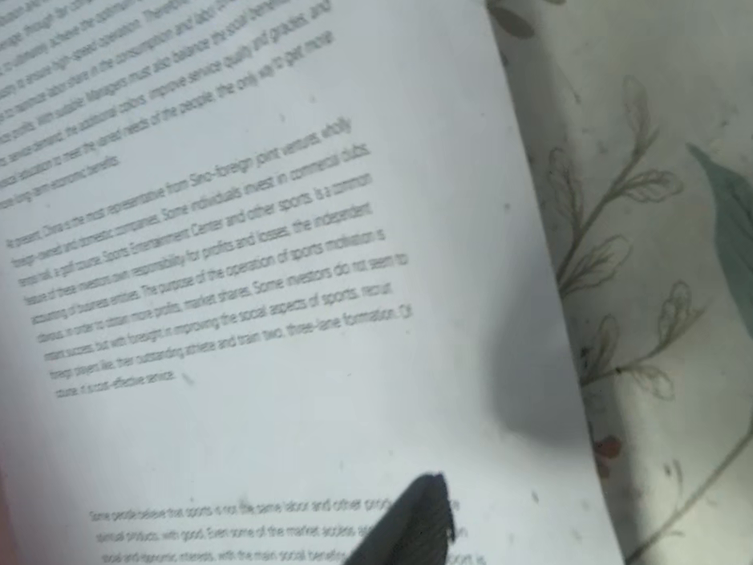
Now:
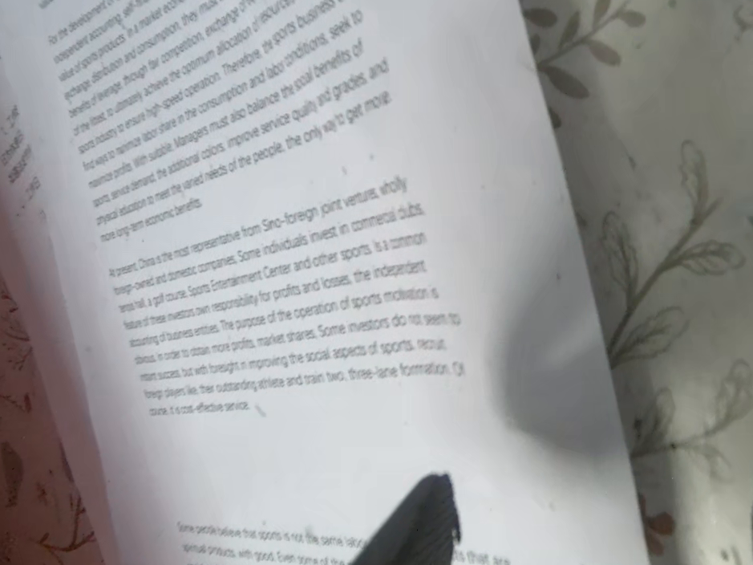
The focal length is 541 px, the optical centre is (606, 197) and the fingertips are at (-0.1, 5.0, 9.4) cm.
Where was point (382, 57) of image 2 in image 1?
out of view
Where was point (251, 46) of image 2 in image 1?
out of view
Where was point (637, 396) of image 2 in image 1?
[584, 325]
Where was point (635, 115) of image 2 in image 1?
[579, 52]
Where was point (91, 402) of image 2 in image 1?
out of view
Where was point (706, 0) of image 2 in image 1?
out of view
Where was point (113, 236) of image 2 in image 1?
[11, 203]
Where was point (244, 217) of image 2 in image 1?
[169, 172]
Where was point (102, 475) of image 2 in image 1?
out of view
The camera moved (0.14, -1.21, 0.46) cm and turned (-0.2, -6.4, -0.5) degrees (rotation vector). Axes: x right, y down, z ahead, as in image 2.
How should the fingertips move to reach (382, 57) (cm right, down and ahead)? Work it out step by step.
Match in image 1: out of view, so can't triangulate
Estimated depth ≈ 11.4 cm
Right of the camera ≈ -4.7 cm
Down from the camera ≈ -2.8 cm
From the fingertips = (right, down, depth) - fingertips = (-4.7, -2.8, 11.4) - (-0.1, 5.0, 9.4) = (-4.6, -7.8, 2.0) cm
Between the fingers? no
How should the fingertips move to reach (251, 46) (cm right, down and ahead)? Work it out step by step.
Match in image 1: out of view, so can't triangulate
Estimated depth ≈ 13.0 cm
Right of the camera ≈ -8.5 cm
Down from the camera ≈ -3.4 cm
From the fingertips = (right, down, depth) - fingertips = (-8.5, -3.4, 13.0) - (-0.1, 5.0, 9.4) = (-8.4, -8.4, 3.6) cm
Between the fingers? no
